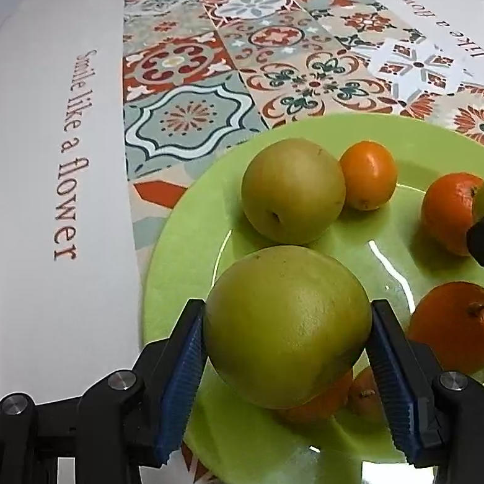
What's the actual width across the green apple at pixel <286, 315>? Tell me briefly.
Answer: 4.5 cm wide.
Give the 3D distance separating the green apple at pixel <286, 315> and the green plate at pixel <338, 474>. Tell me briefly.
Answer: About 8.1 cm.
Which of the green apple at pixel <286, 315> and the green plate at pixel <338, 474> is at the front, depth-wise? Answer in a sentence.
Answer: That would be the green apple.
